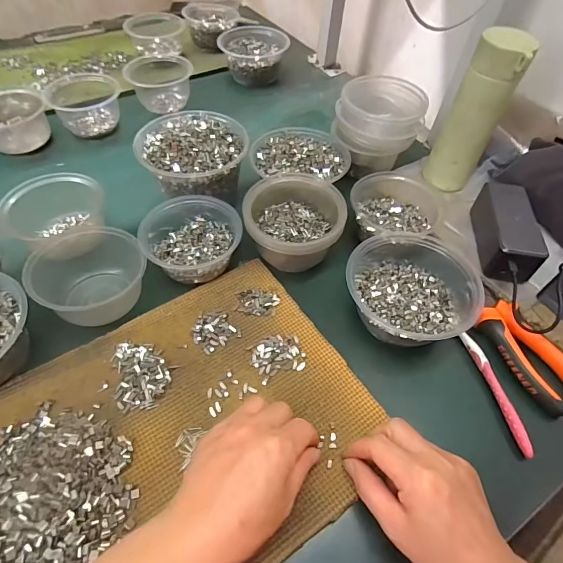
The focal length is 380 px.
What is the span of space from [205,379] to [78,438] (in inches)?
4.62

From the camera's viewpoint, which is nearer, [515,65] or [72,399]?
[72,399]

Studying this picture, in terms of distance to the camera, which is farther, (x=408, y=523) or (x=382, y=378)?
(x=382, y=378)

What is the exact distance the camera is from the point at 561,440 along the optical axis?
0.361 meters

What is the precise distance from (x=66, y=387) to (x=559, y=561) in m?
0.463

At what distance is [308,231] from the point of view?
44.6 centimetres

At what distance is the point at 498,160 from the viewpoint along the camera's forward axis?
1.870 feet

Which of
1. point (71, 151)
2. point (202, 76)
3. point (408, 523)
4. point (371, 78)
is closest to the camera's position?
point (408, 523)

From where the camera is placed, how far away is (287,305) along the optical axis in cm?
42.8

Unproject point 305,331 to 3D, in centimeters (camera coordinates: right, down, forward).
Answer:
(2.6, 5.3, 41.0)

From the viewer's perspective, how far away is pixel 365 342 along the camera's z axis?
43.3 cm

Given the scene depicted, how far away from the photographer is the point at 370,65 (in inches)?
31.75

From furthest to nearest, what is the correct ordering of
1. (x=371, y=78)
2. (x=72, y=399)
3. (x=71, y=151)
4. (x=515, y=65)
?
(x=71, y=151)
(x=371, y=78)
(x=515, y=65)
(x=72, y=399)

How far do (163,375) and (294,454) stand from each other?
0.547 ft

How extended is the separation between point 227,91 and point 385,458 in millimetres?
684

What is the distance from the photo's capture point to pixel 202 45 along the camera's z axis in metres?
0.786

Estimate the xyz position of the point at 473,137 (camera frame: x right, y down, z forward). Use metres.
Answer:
(0.252, -0.189, 0.498)

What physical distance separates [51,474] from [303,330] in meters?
0.255

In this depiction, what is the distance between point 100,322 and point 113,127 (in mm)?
387

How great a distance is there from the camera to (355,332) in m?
0.438

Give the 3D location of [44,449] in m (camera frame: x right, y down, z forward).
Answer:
(-0.198, 0.140, 0.318)

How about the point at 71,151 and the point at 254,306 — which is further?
the point at 71,151

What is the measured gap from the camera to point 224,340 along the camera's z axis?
39.9 centimetres
